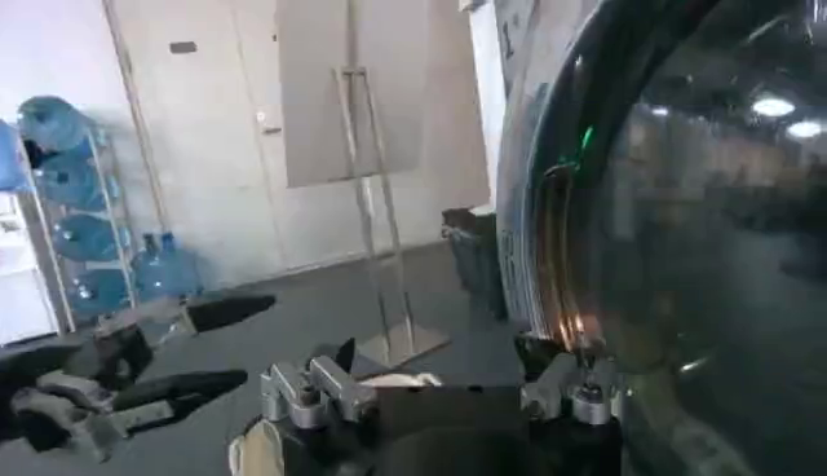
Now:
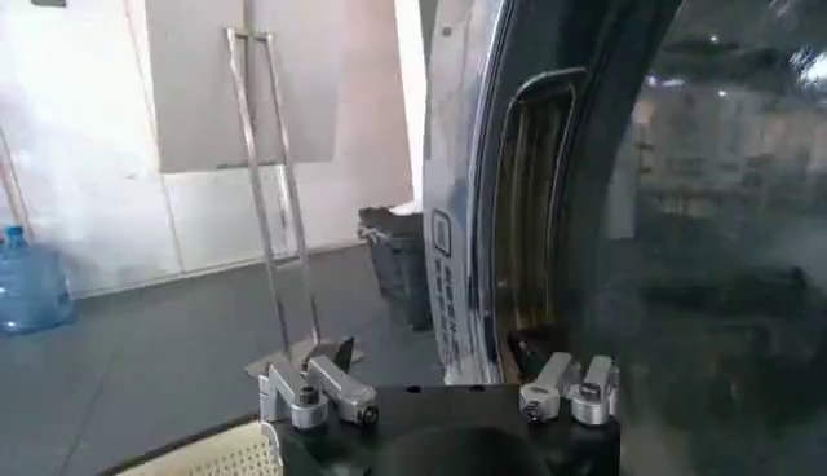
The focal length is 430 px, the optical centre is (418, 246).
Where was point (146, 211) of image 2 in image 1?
[257, 217]
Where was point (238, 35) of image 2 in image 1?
[344, 72]
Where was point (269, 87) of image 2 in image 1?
[368, 112]
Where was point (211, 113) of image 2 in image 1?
[324, 137]
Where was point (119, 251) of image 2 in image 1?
[237, 252]
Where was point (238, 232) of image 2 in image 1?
[332, 233]
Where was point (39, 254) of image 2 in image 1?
[182, 254]
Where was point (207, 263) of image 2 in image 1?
[307, 261]
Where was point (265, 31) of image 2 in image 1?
[363, 66]
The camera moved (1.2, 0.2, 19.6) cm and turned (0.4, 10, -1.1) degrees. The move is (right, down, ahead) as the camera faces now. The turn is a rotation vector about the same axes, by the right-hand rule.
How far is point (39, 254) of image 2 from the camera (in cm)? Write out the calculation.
Match in image 1: (182, 254)
Lens distortion: small
Without the rotation = (182, 254) rotated by (-0.4, -10, 1.1) degrees = (73, 252)
Disparity in x = 73 - 39 = 34 px
Pixels from centre = 73 - 418 = -345 px
Depth = (focal length · move right - pixels from centre · move ahead) / disparity = (430 · 1.2 - (-345) · 19.6) / 34 = (516 - (-6762)) / 34 = 7278 / 34 = 214.1 cm
